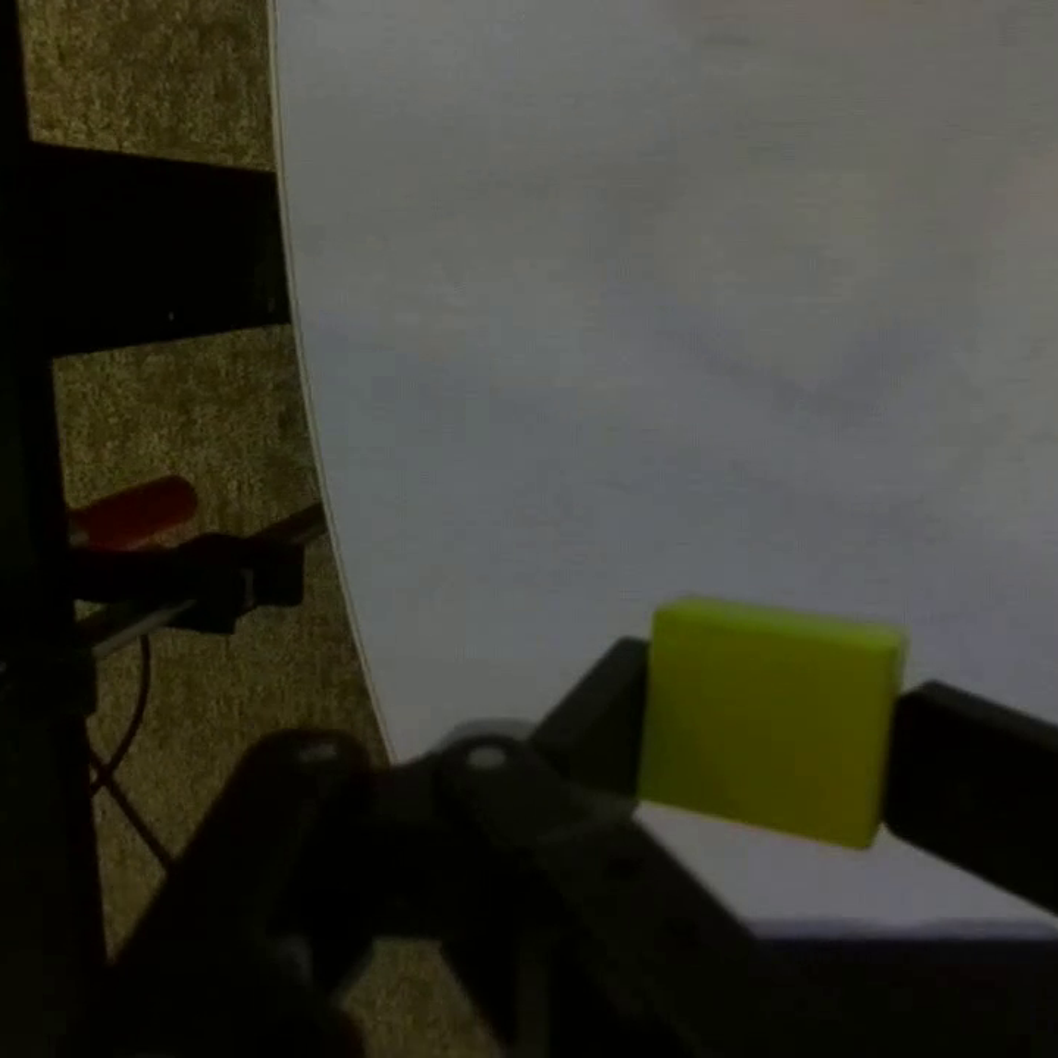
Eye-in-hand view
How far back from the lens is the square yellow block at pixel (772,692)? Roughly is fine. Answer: about 14 cm
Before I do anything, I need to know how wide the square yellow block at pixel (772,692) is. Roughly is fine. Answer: about 3 cm
